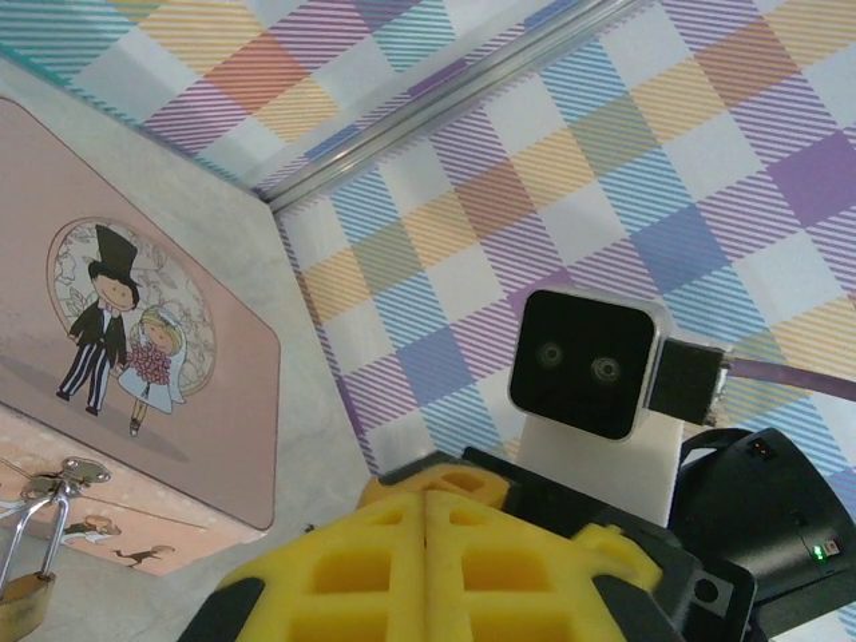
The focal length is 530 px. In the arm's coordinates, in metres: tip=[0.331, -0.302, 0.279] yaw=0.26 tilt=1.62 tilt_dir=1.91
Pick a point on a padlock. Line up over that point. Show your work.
Padlock: at (24, 595)
Going straight down, the gripper lands: below the picture
Error right in the picture: about 0.028 m
Error up in the picture: about 0.106 m
Picture right, in the arm's axes = (cos(yaw), sin(yaw)) = (cos(0.26), sin(0.26)) = (0.966, 0.257)
Picture up, in the arm's axes = (-sin(yaw), cos(yaw)) = (-0.257, 0.966)
Move = error right * picture right + error up * picture up = 0.028 * (0.966, 0.257) + 0.106 * (-0.257, 0.966) = (0.000, 0.110) m
Target = tip + move = (0.331, -0.302) + (0.000, 0.110) = (0.331, -0.192) m
Length of the move = sqrt(0.000^2 + 0.110^2) = 0.110 m
Lined up to begin with (within 0.02 m)? 0.110 >= 0.02, so no
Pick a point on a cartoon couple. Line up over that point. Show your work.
Cartoon couple: at (147, 373)
Going straight down, the gripper lands: below the picture
Error right in the picture: about -0.021 m
Error up in the picture: about 0.186 m
Picture right, in the arm's axes = (cos(yaw), sin(yaw)) = (cos(0.26), sin(0.26)) = (0.966, 0.257)
Picture up, in the arm's axes = (-sin(yaw), cos(yaw)) = (-0.257, 0.966)
Move = error right * picture right + error up * picture up = -0.021 * (0.966, 0.257) + 0.186 * (-0.257, 0.966) = (-0.068, 0.174) m
Target = tip + move = (0.331, -0.302) + (-0.068, 0.174) = (0.263, -0.128) m
Length of the move = sqrt((-0.068)^2 + 0.174^2) = 0.187 m
Lined up to begin with (within 0.02 m)? 0.187 >= 0.02, so no
